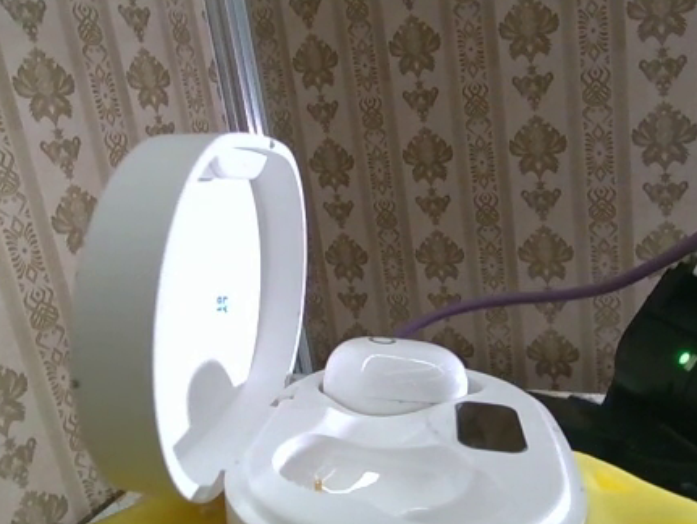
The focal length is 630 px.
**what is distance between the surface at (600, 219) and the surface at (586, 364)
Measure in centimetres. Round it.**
19cm

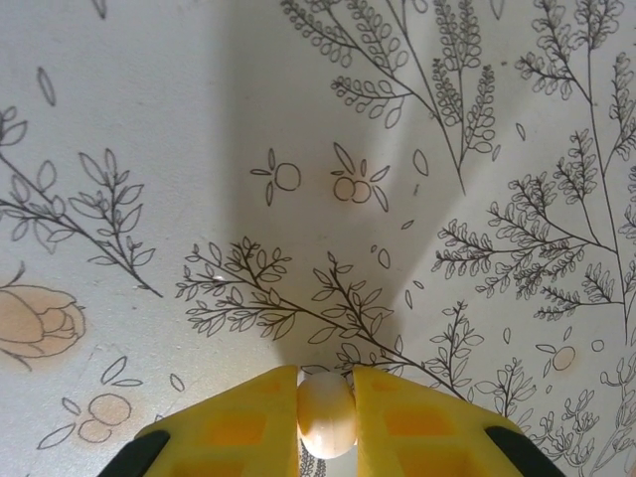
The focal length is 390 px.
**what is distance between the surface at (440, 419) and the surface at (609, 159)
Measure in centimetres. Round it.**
9cm

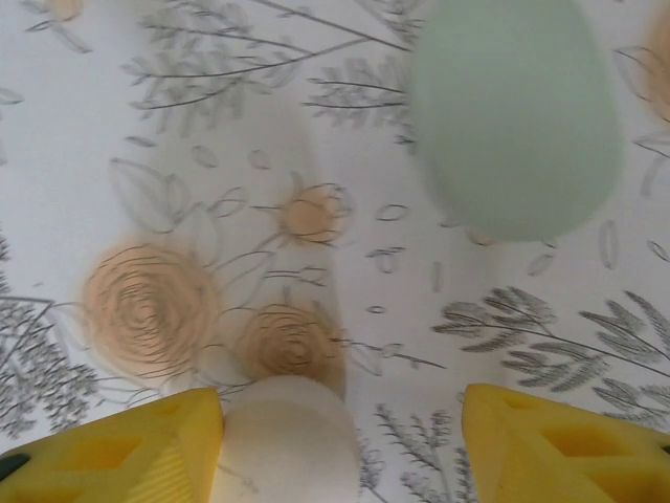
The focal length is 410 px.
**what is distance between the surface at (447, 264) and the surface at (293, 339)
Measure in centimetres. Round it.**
5cm

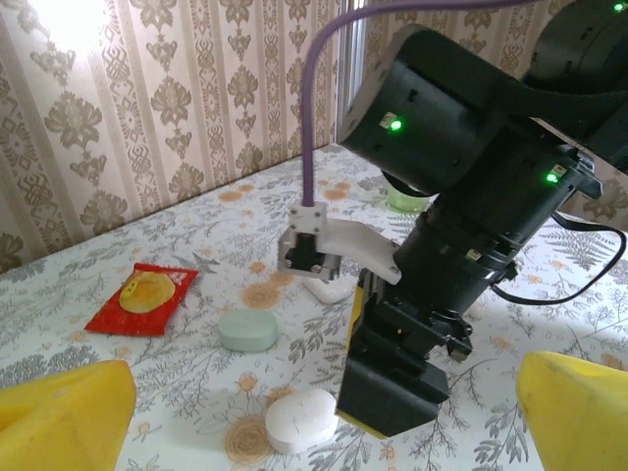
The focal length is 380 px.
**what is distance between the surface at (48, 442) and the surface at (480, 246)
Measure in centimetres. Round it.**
20cm

